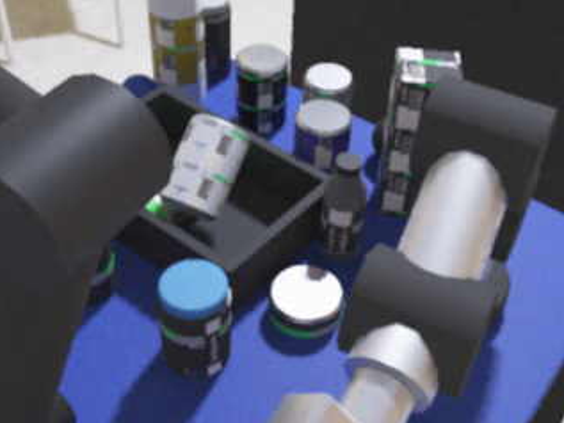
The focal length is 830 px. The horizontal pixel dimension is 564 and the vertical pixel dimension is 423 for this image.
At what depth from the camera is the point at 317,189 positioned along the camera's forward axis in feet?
3.291

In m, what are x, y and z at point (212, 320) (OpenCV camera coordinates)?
(-0.068, 0.109, 0.831)

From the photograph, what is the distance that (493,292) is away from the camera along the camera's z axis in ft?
2.287

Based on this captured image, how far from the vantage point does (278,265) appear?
0.992 meters

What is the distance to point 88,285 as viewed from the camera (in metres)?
0.461

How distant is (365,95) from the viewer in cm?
154.6

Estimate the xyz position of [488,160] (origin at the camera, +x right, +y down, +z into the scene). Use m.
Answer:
(0.188, -0.046, 0.744)

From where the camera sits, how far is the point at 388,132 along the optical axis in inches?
40.04

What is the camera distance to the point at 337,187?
3.109 feet

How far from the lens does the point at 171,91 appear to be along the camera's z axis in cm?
113.5

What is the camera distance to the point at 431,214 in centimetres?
73.4
